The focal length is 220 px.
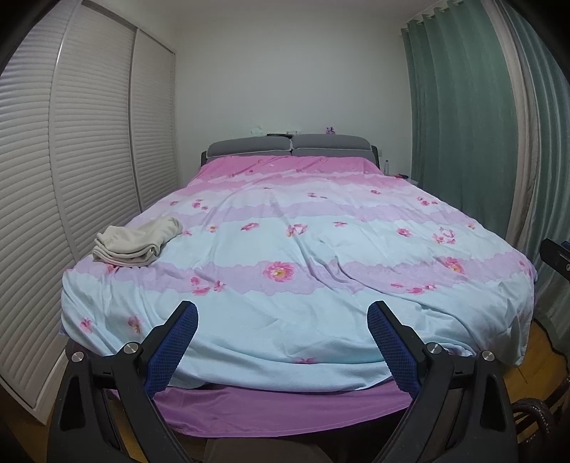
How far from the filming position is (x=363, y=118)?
2167 mm

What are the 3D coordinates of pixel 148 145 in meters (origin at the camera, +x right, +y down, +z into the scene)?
(-1.284, -0.921, 1.671)

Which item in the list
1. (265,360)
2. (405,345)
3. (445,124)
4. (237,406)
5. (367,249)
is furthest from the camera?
(445,124)

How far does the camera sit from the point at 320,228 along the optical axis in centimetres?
69.0

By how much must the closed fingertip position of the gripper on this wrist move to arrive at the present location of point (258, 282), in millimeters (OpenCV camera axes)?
(-53, 59, 365)

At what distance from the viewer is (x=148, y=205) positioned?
177.6 cm

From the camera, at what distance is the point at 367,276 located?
496 millimetres

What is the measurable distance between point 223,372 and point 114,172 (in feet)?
5.549

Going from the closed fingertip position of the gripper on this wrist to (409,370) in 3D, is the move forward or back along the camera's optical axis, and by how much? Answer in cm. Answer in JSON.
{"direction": "back", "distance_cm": 6.9}

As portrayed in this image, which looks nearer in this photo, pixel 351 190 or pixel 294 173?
pixel 351 190

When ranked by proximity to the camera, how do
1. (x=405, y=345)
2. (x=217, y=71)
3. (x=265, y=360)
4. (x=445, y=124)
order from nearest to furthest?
(x=405, y=345) < (x=265, y=360) < (x=445, y=124) < (x=217, y=71)

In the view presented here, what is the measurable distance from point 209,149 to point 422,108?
8.040ft

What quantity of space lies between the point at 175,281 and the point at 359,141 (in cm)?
230.9

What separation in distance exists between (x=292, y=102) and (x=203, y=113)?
1.047 m

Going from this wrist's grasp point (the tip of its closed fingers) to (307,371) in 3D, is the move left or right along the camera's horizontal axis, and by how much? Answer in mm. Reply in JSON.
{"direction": "right", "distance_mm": 39}

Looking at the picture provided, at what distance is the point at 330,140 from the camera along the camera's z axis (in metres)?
2.113

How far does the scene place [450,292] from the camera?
385 millimetres

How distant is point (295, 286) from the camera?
472 mm

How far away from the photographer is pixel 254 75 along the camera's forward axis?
78.21 inches

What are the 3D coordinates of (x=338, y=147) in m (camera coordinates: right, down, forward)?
(0.583, -0.976, 2.084)

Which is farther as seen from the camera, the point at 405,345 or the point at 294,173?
the point at 294,173

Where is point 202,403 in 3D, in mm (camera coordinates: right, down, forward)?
(-121, 246, 250)

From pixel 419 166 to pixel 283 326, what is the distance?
2.585 meters

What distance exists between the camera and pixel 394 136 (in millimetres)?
2216

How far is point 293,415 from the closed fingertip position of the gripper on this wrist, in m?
0.236

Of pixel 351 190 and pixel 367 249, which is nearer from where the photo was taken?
pixel 367 249

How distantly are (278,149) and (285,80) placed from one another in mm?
917
